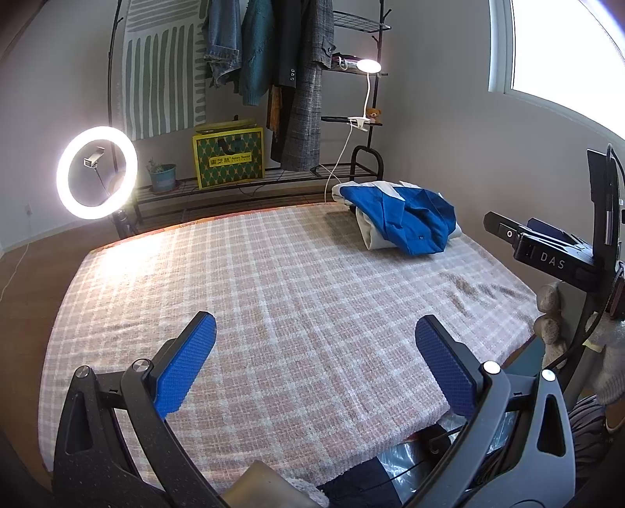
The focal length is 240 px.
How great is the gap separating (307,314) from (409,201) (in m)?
0.433

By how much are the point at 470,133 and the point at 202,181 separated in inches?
56.31

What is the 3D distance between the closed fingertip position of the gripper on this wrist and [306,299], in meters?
0.280

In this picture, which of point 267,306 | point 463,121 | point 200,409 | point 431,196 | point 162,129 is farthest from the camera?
point 463,121

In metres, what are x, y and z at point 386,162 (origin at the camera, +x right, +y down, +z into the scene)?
(0.582, -0.699, 1.785)

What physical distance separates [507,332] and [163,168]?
145.8 centimetres

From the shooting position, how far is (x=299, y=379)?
285 millimetres

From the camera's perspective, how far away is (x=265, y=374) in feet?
0.946

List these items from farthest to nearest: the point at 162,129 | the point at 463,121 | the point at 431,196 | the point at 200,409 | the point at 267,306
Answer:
the point at 463,121, the point at 162,129, the point at 431,196, the point at 267,306, the point at 200,409

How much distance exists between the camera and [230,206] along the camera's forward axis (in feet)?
4.527

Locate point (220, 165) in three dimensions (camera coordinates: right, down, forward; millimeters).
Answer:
(-442, -391, 1015)

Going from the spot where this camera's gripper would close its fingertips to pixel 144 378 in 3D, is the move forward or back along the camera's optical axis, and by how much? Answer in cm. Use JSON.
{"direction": "back", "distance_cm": 7.5}

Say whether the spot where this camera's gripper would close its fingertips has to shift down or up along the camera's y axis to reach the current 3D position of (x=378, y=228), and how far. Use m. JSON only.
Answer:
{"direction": "up", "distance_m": 0.080}

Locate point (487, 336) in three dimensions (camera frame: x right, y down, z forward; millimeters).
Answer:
(337, 169, 355)

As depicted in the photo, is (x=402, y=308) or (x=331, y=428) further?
(x=402, y=308)

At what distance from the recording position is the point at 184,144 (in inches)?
39.54

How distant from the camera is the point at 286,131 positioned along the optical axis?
101.9 centimetres

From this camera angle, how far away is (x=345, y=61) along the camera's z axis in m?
0.899

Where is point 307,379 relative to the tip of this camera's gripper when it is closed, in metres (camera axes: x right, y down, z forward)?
(-0.009, 0.138, 0.155)

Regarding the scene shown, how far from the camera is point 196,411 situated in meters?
0.223

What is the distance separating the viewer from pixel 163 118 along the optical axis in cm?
81.4

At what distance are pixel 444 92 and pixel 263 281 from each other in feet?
4.882

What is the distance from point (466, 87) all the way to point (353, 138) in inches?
34.53

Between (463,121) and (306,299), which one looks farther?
(463,121)

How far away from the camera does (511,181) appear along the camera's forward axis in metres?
0.855

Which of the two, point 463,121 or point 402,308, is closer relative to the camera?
point 402,308

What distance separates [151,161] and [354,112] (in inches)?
47.75
